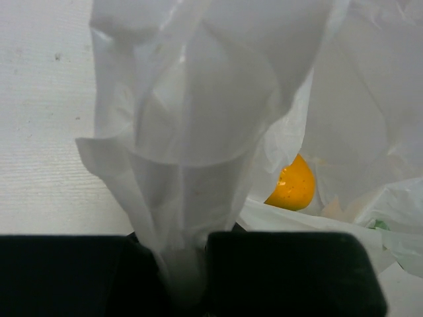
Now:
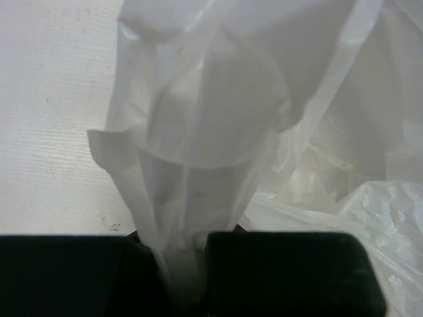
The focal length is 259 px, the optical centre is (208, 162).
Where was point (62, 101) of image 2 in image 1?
out of view
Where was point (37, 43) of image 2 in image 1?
out of view
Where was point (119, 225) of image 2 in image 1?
hidden
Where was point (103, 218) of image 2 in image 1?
hidden
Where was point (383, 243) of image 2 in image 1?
hidden
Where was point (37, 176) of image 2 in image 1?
out of view
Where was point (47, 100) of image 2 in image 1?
out of view
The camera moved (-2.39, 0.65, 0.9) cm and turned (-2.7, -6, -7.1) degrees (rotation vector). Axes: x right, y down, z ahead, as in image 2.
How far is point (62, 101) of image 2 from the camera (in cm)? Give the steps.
In image 1: out of view, so can't triangulate
Estimated depth ≈ 21.9 cm
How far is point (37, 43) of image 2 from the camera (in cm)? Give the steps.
In image 1: out of view, so can't triangulate
Estimated depth ≈ 21.9 cm
